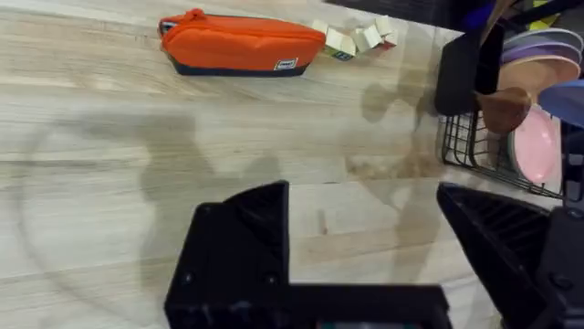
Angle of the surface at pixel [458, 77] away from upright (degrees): 11
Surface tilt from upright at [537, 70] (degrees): 17
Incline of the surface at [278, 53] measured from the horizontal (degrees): 72
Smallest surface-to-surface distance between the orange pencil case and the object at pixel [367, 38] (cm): 10.3
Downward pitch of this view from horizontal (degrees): 64
